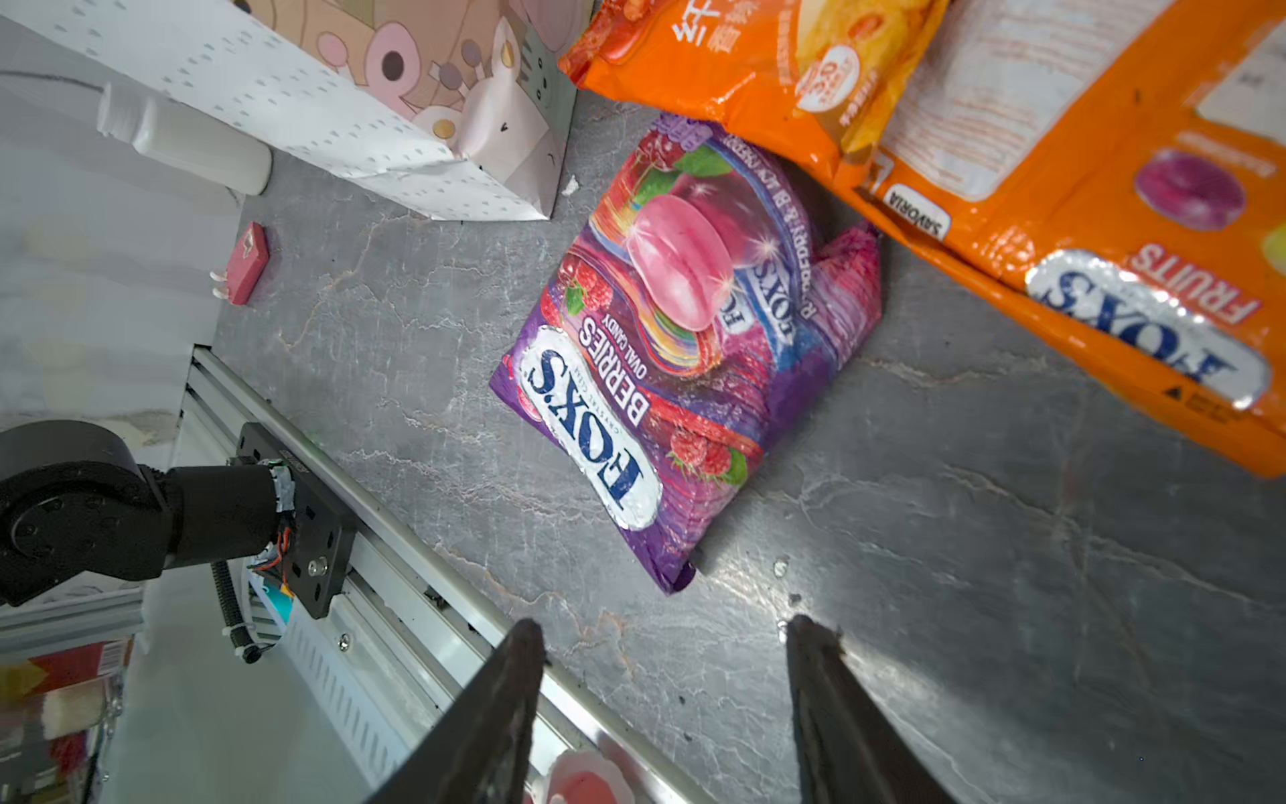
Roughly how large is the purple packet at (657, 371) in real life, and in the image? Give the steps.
True size ≈ 12.4 cm
Edge pixels: (583, 474), (791, 187)
Size in the image = √((791 - 583)² + (474 - 187)²) = 354 px
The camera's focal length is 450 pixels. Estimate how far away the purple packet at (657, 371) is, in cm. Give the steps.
Depth = focal length × true size / size in the image = 450 × 12.4 / 354 = 15.8 cm
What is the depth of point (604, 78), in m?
0.187
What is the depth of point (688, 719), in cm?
17.3
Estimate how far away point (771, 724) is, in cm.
15.8
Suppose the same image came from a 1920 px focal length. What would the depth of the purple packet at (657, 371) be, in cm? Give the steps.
Depth = focal length × true size / size in the image = 1920 × 12.4 / 354 = 67.3 cm
